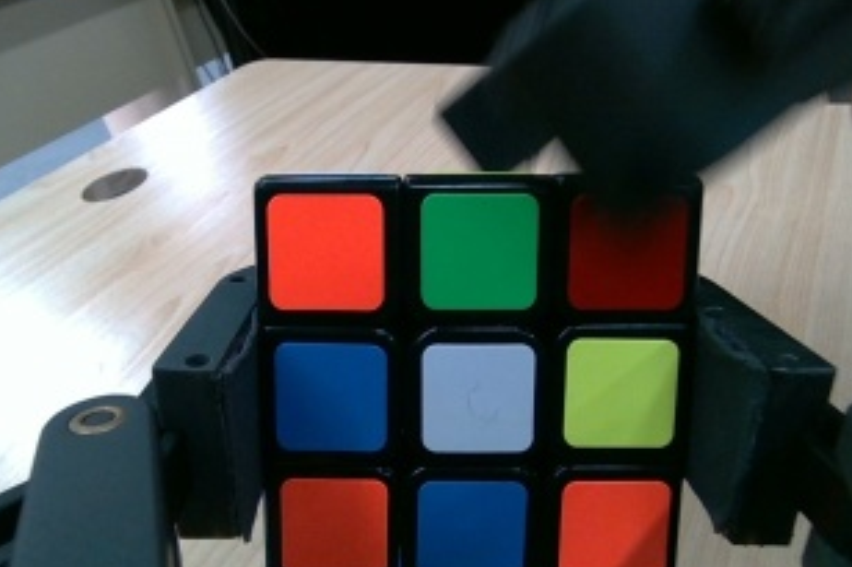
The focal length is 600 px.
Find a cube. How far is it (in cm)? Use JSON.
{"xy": [477, 380], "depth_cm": 8.1}
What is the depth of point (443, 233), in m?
0.08
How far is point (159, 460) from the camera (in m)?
0.06
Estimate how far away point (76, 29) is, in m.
1.51
